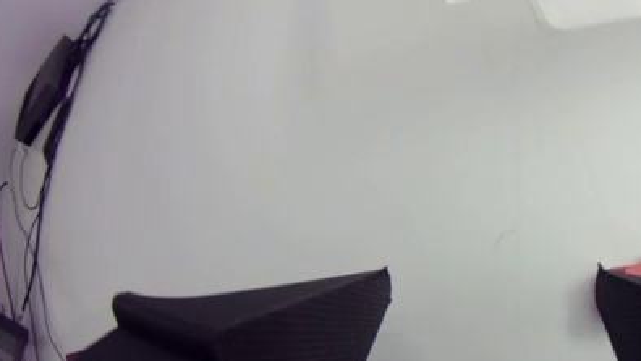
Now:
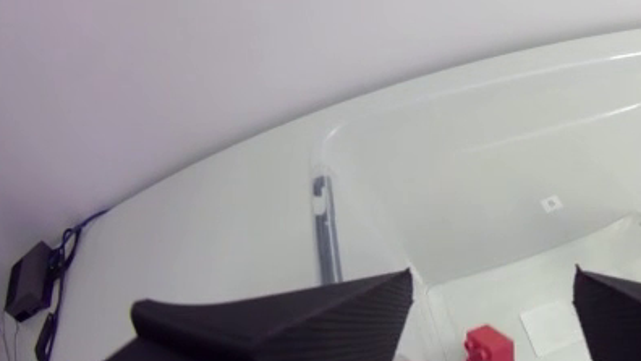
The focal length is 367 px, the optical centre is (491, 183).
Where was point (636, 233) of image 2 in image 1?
out of view
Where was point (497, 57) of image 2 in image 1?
out of view
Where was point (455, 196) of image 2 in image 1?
out of view
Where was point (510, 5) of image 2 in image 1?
out of view
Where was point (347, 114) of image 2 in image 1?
out of view
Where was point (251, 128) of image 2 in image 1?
out of view
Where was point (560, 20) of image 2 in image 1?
out of view
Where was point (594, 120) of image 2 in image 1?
out of view
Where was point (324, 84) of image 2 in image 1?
out of view
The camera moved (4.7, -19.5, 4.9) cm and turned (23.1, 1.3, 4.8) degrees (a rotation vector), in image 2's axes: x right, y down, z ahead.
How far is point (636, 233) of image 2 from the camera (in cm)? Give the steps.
In image 1: out of view, so can't triangulate
Depth ≈ 33.3 cm
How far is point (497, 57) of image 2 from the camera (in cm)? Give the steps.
In image 1: out of view, so can't triangulate
Depth ≈ 52.5 cm
